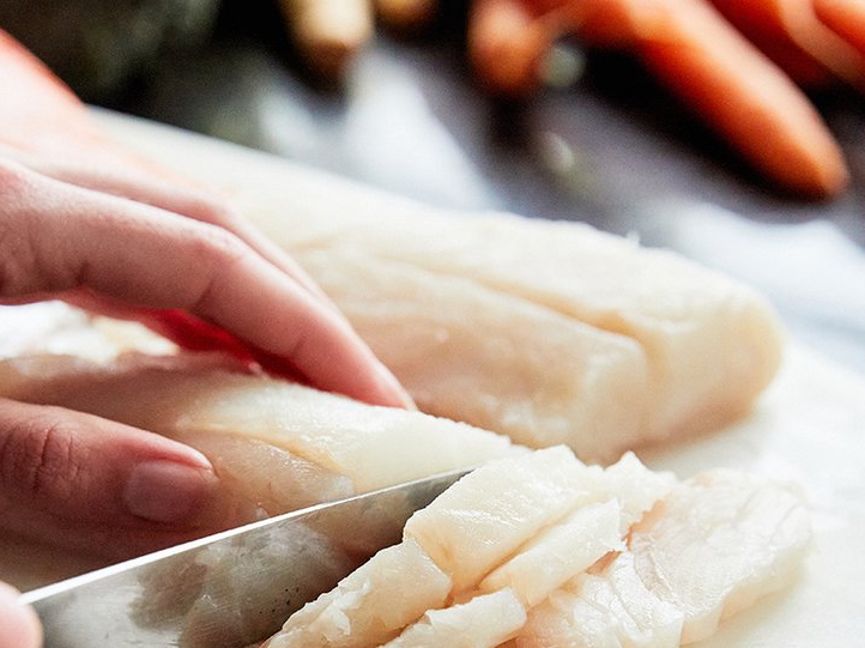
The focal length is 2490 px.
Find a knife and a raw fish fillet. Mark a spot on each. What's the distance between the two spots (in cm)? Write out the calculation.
Knife: at (203, 599), depth ≈ 47.0 cm
Raw fish fillet: at (504, 306), depth ≈ 58.9 cm
Gap across the image ≈ 9.1 cm
Depth gap = 58.9 − 47.0 = 11.9 cm
Total distance = √(gap across the image² + depth gap²) = √(9.1² + 11.9²) = 15.0 cm
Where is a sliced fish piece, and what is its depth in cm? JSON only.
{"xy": [667, 581], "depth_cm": 50.1}
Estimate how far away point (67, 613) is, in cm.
43.0
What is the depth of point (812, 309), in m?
0.735
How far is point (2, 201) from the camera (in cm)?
50.8
